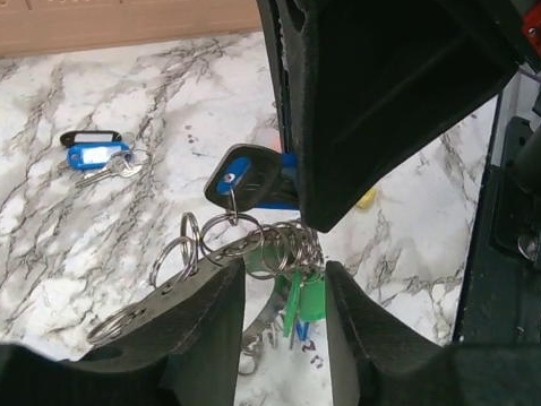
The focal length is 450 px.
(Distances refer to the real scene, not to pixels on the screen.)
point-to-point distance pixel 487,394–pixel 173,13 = 51.2 cm
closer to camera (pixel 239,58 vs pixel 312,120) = Pixel 312,120
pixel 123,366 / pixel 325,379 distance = 24.3 cm
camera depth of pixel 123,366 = 6.6 cm
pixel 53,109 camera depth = 41.3 cm
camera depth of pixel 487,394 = 3.0 cm
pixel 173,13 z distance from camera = 48.0 cm
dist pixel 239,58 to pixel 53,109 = 19.6 cm
